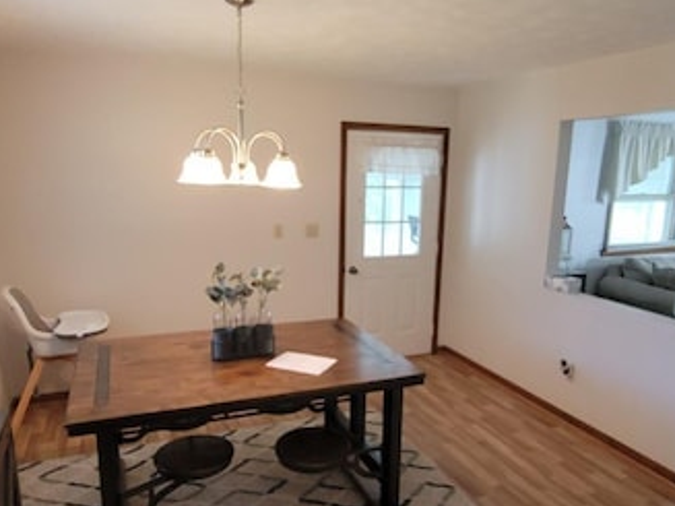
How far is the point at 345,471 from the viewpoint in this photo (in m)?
2.86

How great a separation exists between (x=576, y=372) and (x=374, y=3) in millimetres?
2656

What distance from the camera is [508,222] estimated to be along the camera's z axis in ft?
13.5

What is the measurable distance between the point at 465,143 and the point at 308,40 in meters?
2.02

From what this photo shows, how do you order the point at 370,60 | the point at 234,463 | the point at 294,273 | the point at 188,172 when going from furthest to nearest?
the point at 294,273, the point at 370,60, the point at 234,463, the point at 188,172

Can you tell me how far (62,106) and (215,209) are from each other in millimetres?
1203

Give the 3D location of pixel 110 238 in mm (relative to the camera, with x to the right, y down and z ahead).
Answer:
(-1631, -95, 3877)

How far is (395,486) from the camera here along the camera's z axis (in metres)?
2.49

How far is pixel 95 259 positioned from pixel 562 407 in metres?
3.47

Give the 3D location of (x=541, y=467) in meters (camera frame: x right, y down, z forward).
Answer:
(1.19, 1.25, 3.04)

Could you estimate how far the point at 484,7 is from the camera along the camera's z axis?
2405 mm

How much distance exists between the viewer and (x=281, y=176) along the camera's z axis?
2347 millimetres

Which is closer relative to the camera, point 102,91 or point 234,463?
point 234,463

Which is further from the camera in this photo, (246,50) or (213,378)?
(246,50)

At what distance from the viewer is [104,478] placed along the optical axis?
6.71 feet

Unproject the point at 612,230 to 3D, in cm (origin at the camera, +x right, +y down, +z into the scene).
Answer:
(250, -20, 492)

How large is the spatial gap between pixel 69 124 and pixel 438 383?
130 inches

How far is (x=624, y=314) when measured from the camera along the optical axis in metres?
3.23

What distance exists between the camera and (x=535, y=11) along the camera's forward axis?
8.03ft

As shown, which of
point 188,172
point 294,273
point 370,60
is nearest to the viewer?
point 188,172

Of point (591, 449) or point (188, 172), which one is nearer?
point (188, 172)

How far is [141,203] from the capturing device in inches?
154

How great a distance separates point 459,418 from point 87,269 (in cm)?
284
